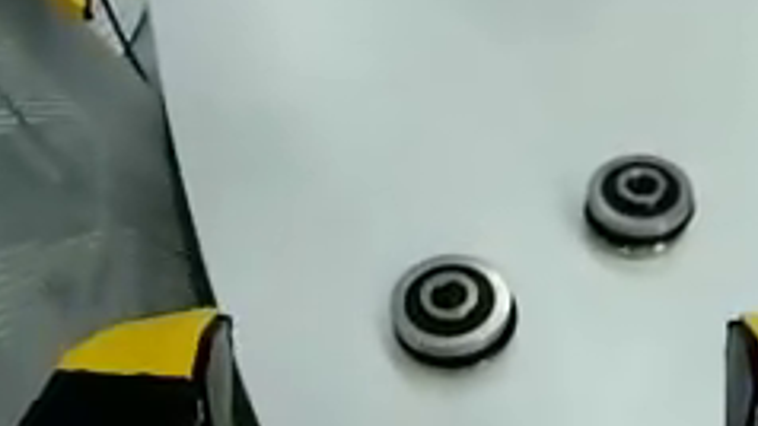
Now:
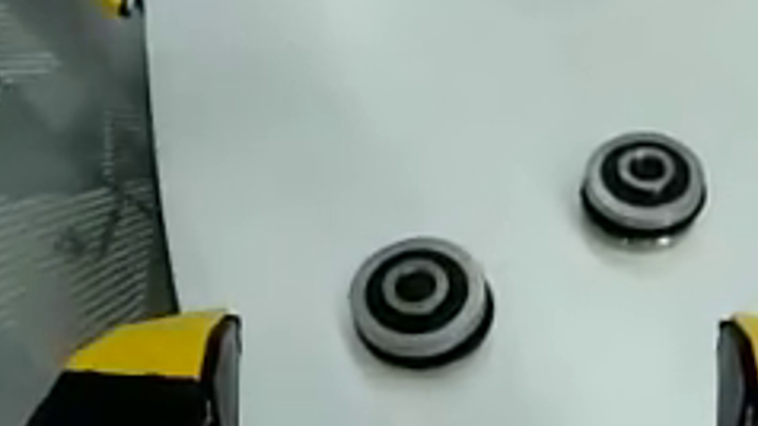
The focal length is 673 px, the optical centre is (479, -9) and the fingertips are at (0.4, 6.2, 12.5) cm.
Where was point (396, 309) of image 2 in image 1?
[432, 316]
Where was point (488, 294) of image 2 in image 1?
[512, 301]
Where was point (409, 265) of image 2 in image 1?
[443, 277]
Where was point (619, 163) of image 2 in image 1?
[617, 181]
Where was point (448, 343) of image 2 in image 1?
[477, 345]
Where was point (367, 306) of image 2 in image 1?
[407, 313]
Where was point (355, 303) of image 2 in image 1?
[395, 310]
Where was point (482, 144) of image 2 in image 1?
[488, 170]
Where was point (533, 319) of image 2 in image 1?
[545, 323]
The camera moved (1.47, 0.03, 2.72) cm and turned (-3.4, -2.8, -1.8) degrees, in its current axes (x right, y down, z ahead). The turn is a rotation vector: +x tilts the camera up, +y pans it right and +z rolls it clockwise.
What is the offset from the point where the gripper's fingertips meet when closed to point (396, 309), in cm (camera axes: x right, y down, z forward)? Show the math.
In image 1: (432, 316)
Lens distortion: large, but it has little effect on this depth
Without the rotation = (432, 316) rotated by (3.4, 2.8, 1.8) degrees = (456, 266)
Parallax in x = 456 - 396 = 60 px
Pixels from centre = 456 - 479 = -23 px
Depth = (focal length * move right - pixels from centre * move ahead) / parallax = (673 * 1.47 - (-23) * 2.72) / 60 = (989.31 - (-62.56)) / 60 = 1051.87 / 60 = 17.5 cm
Right of the camera: about -2.3 cm
Down from the camera: about 9.0 cm
From the fingertips = (right, down, depth) - fingertips = (-2.3, 9.0, 17.5) - (0.4, 6.2, 12.5) = (-2.7, 2.8, 5.0) cm
Would the fingertips close on that exact spot? no
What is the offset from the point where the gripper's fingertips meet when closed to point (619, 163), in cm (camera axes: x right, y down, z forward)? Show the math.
In image 1: (617, 181)
Lens distortion: small
Without the rotation = (617, 181) rotated by (3.4, 2.8, 1.8) degrees = (644, 145)
Parallax in x = 644 - 619 = 25 px
Pixels from centre = 644 - 479 = 165 px
Depth = (focal length * move right - pixels from centre * move ahead) / parallax = (673 * 1.47 - 165 * 2.72) / 25 = (989.31 - 448.8) / 25 = 540.51 / 25 = 21.6 cm
Right of the camera: about 4.7 cm
Down from the camera: about 5.7 cm
From the fingertips = (right, down, depth) - fingertips = (4.7, 5.7, 21.6) - (0.4, 6.2, 12.5) = (4.3, -0.5, 9.1) cm
Would the fingertips close on that exact spot? no
